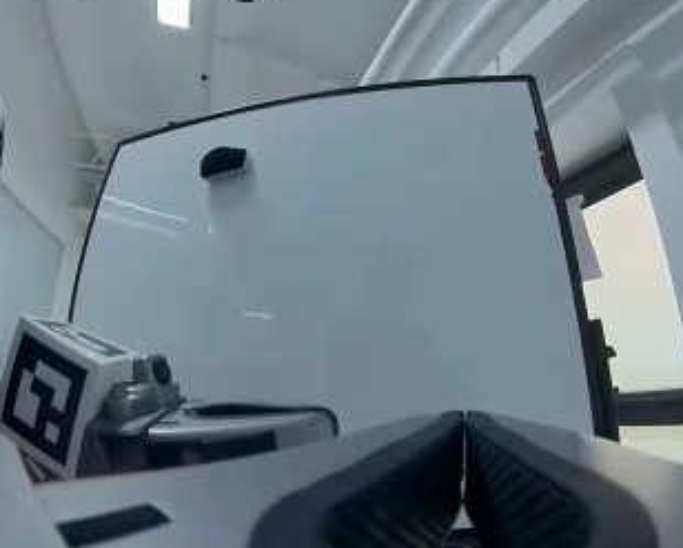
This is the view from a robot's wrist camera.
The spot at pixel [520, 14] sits 68.2 cm from the camera.
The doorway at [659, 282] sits 72.4 cm from the camera.
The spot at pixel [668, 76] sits 47.3 cm from the camera.
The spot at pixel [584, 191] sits 97.2 cm from the camera.
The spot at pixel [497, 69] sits 89.1 cm from the camera.
